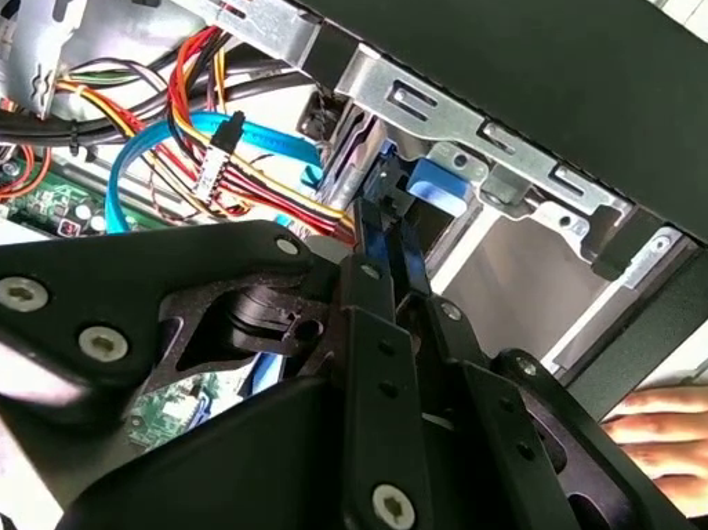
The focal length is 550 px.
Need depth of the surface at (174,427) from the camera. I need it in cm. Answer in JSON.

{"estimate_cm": 38.7}

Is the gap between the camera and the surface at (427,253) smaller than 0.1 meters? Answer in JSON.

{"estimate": false}

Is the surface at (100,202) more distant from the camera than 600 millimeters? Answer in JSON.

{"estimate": false}

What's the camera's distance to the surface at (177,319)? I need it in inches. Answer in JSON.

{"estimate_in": 3.6}

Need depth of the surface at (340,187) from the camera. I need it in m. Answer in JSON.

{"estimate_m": 0.168}

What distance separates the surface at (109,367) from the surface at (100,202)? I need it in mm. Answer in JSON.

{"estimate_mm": 267}

